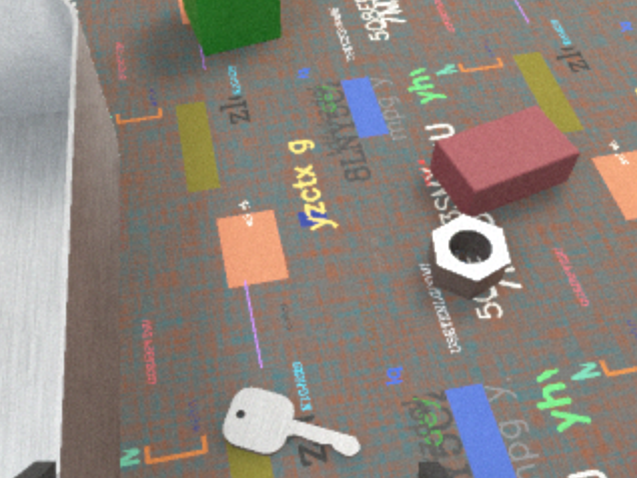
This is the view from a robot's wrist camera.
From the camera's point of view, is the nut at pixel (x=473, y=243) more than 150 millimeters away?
yes

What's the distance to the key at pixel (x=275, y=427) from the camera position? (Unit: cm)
About 28.1 centimeters.

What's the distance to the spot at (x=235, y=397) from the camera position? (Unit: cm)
About 28.9 centimeters.

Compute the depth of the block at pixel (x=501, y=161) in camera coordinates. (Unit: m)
Close to 0.348 meters.

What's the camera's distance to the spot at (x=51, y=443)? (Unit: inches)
Somewhere near 10.9 inches.

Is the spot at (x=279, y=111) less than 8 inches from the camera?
no

